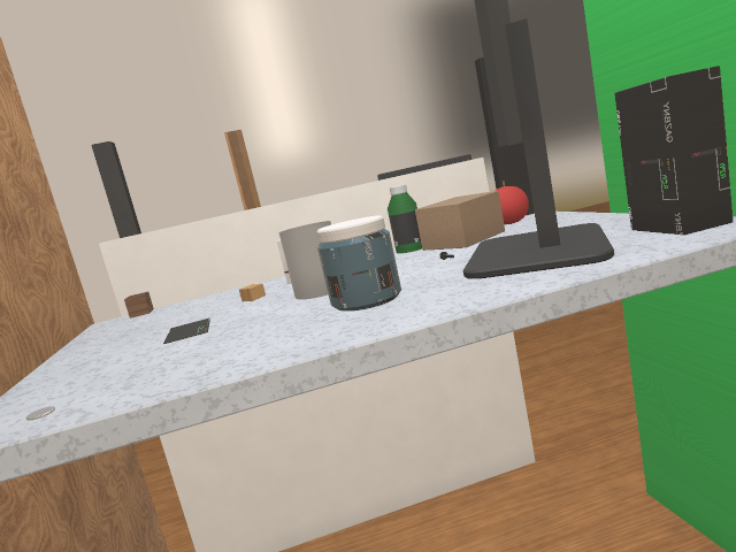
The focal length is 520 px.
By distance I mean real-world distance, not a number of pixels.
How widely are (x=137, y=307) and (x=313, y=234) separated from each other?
0.37 meters

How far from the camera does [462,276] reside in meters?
0.65

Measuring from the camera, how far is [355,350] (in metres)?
0.47

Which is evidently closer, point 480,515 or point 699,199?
point 699,199

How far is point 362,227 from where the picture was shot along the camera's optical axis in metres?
0.58

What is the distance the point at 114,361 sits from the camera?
60.7 centimetres

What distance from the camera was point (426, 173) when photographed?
1263 mm

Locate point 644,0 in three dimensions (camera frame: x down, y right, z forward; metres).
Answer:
(-0.467, 0.469, 0.890)

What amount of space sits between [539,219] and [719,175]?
0.20 meters

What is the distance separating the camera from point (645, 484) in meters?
1.26

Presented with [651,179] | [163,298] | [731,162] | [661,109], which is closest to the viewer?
[661,109]

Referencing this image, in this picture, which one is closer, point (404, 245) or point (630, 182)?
point (630, 182)

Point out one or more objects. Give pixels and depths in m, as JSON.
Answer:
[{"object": "cube", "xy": [138, 305], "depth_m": 0.874}, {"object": "box", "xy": [675, 153], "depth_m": 0.591}, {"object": "card", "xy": [188, 330], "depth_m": 0.681}]

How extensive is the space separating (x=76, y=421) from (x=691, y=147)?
0.68m

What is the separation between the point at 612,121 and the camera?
103.5 centimetres

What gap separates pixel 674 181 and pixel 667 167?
0.060 ft

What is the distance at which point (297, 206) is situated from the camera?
3.956 ft

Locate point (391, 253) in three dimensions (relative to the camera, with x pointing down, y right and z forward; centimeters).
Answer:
(-2.6, 2.7, 60.3)
